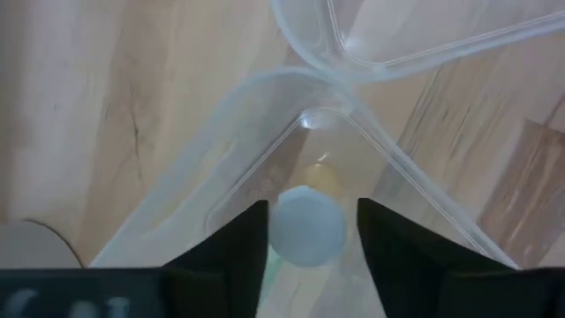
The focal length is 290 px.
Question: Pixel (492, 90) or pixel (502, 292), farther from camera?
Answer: pixel (492, 90)

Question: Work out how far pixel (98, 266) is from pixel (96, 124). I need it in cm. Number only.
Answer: 10.7

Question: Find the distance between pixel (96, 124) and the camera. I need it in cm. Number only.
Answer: 18.3

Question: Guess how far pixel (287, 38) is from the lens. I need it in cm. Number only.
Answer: 14.5

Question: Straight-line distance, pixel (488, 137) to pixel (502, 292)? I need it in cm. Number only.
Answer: 11.7

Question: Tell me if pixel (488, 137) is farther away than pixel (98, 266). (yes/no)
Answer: no

